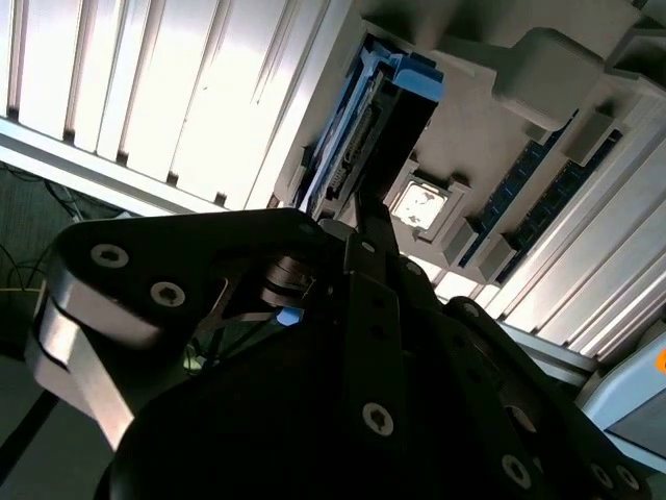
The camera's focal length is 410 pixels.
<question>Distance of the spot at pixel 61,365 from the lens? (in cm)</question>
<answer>8.2 centimeters</answer>
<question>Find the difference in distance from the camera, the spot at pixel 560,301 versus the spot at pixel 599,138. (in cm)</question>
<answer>10.6 centimeters</answer>
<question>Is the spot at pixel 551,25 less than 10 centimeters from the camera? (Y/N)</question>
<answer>N</answer>
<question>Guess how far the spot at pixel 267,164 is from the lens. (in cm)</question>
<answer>31.8 centimeters</answer>
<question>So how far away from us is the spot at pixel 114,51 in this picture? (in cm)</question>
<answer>27.8 centimeters</answer>
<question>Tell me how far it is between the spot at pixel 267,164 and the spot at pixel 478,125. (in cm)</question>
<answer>15.8 centimeters</answer>
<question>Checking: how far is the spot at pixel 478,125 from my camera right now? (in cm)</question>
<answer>29.4 centimeters</answer>
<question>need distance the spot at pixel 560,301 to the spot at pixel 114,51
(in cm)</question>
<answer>41.8 centimeters</answer>
